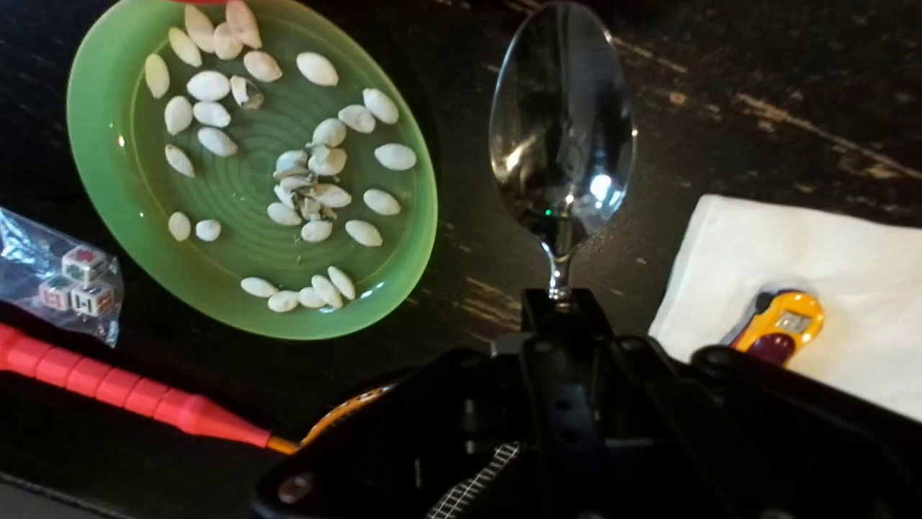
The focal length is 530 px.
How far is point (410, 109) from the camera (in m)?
0.251
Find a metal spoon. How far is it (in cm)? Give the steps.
Location: (562, 127)
Edges: (492, 166), (634, 136)
Size in the image = sqrt((634 - 492)^2 + (166 - 136)^2) = 145 px
Real size: about 4.1 cm
Depth = focal length * real size / size in the image = 530 * 4.1 / 145 = 15.0 cm
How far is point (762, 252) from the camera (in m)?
0.259
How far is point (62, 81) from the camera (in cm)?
27.1
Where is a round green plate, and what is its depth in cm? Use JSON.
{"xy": [119, 138], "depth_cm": 27.2}
